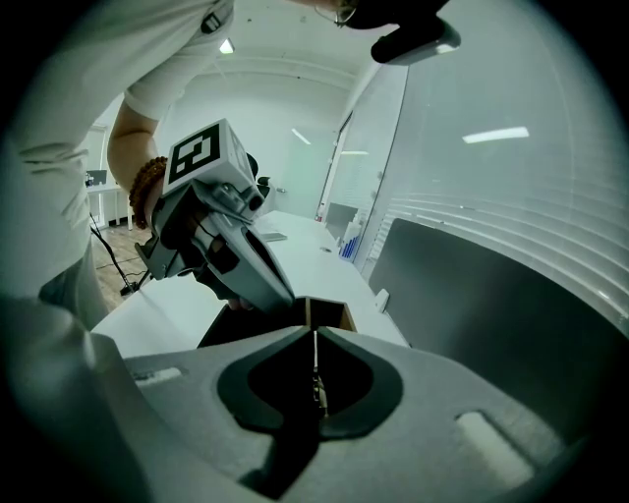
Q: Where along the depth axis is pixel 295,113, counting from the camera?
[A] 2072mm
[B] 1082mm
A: A
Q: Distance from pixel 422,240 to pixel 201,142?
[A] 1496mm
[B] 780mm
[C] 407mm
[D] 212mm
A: C
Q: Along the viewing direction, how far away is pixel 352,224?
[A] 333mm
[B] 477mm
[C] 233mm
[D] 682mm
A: D
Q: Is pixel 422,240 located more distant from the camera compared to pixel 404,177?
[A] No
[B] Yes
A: A
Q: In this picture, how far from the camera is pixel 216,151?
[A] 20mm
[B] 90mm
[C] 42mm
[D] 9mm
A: B
